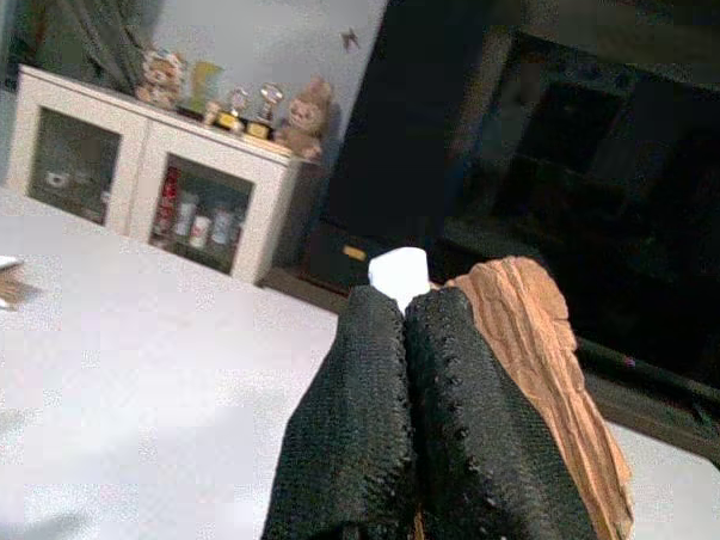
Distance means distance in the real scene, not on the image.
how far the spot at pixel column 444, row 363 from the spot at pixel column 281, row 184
105.4 cm.
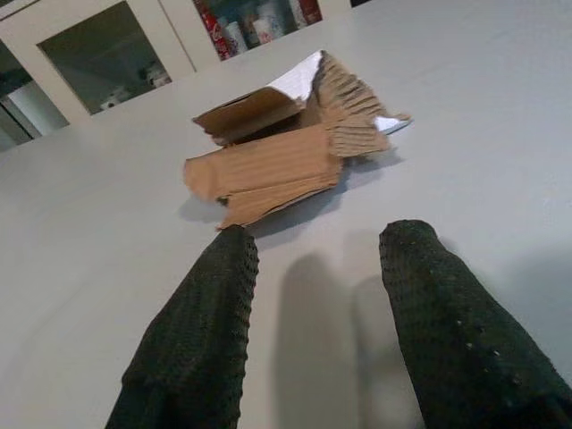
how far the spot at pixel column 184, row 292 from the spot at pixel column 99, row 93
94.9 cm.
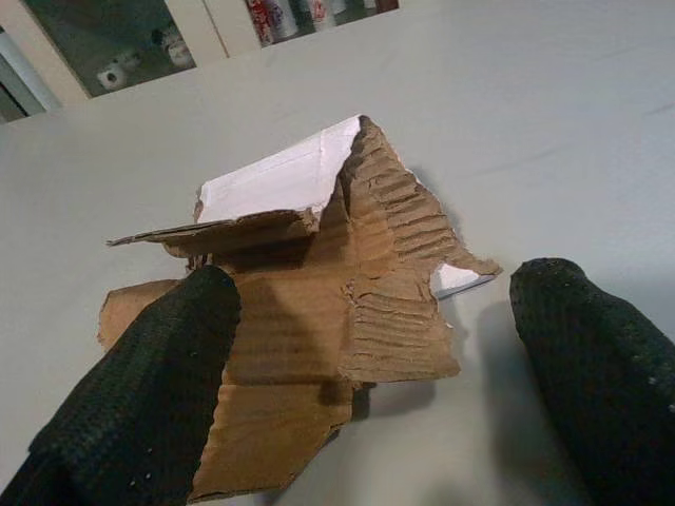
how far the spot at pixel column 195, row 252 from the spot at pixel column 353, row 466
7.6 cm.
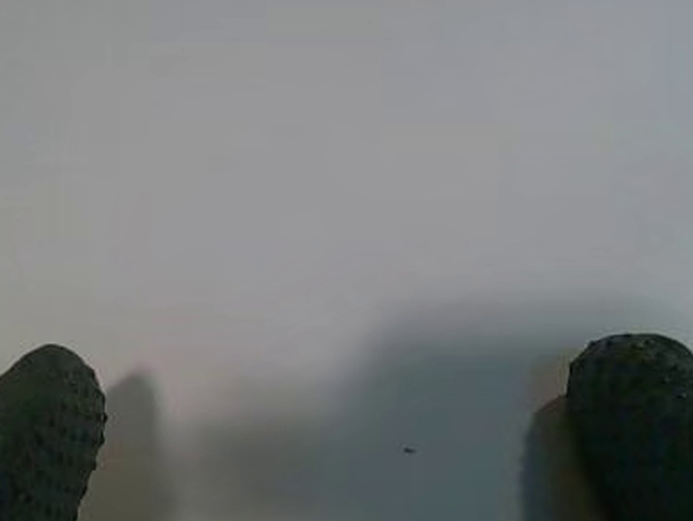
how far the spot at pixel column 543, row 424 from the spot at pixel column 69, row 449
7.0 cm.
